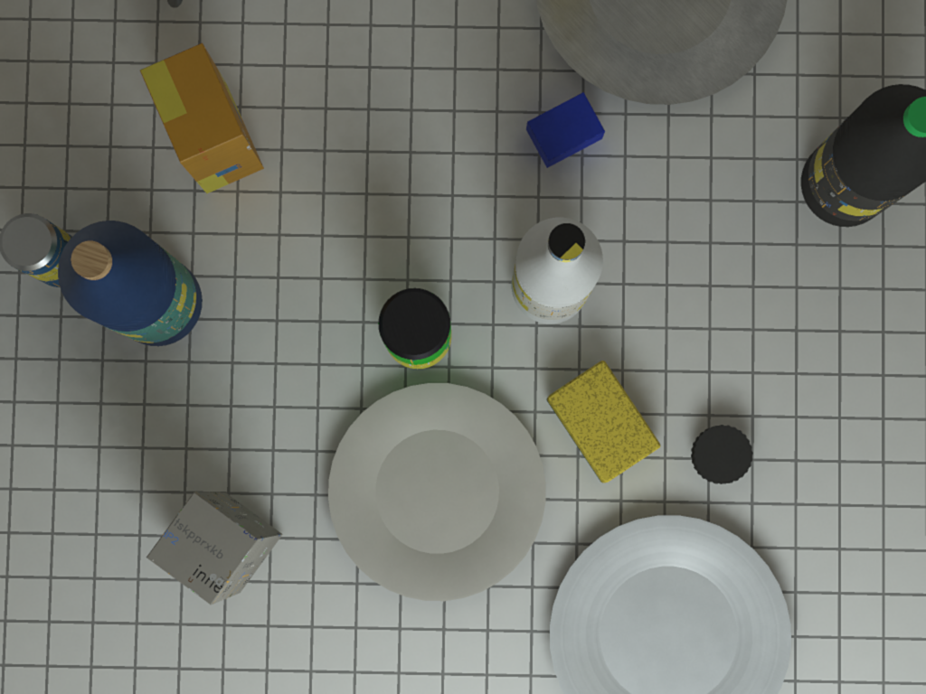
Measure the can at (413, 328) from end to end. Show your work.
Real size ≈ 6.5 cm
Endpoints: (379, 328), (450, 328)
Apparent size = 450 - 379 = 71 px
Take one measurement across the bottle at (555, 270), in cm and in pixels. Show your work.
Real size ≈ 7.3 cm
Endpoints: (517, 251), (593, 289)
Apparent size = √((593 - 517)² + (289 - 251)²) = 85 px
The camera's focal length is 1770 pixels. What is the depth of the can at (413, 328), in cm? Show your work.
Depth = focal length × real size / apparent size = 1770 × 6.5 / 71 = 162.0 cm
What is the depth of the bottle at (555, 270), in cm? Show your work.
Depth = focal length × real size / apparent size = 1770 × 7.3 / 85 = 152.0 cm
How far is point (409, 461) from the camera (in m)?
1.716
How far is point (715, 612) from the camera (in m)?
1.703
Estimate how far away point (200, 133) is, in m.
1.583
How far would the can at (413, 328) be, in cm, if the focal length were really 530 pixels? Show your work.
Depth = focal length × real size / apparent size = 530 × 6.5 / 71 = 48.5 cm
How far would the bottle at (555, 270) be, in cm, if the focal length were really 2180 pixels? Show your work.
Depth = focal length × real size / apparent size = 2180 × 7.3 / 85 = 187.2 cm
